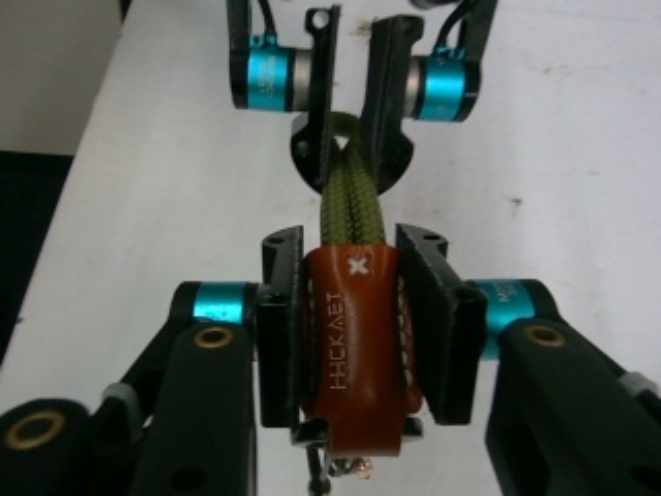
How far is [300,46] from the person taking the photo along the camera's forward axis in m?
0.304

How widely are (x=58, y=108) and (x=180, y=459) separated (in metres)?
1.353

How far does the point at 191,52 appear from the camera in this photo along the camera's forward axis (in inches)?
11.50

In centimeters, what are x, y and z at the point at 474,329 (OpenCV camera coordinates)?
(2.2, 1.3, 7.2)

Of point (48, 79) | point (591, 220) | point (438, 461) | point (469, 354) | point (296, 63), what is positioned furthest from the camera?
point (48, 79)

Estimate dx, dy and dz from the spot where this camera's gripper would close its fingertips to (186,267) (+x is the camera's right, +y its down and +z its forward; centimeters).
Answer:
(-7.7, 0.4, 11.7)

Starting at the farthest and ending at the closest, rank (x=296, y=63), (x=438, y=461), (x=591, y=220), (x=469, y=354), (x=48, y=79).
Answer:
1. (x=48, y=79)
2. (x=591, y=220)
3. (x=438, y=461)
4. (x=296, y=63)
5. (x=469, y=354)

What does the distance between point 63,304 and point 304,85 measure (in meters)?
0.182

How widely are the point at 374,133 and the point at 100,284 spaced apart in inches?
6.94

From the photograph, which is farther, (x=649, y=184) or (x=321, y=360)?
(x=649, y=184)

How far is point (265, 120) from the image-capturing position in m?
0.274

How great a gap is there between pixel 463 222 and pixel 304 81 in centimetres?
17.8

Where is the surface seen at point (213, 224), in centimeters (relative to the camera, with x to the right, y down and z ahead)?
(-6.4, -1.3, 24.1)

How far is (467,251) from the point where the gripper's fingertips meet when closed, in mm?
157

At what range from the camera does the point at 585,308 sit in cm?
24.5

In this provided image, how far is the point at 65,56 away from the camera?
121.3 cm

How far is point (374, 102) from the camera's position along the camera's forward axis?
0.346 ft

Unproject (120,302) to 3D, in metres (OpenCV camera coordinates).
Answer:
(-0.105, 0.027, 0.218)

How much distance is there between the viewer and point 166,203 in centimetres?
24.3

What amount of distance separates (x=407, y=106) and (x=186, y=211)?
0.167 m

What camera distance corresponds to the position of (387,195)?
261 millimetres

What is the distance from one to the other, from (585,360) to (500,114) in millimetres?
263

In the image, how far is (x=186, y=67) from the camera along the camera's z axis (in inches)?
11.26

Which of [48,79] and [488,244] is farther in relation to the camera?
[48,79]

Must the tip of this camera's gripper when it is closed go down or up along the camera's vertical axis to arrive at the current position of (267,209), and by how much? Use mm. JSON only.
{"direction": "up", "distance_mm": 28}

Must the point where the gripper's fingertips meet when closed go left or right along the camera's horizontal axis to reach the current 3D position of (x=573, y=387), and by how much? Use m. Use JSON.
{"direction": "right", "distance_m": 0.029}

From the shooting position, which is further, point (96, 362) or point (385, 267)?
point (96, 362)
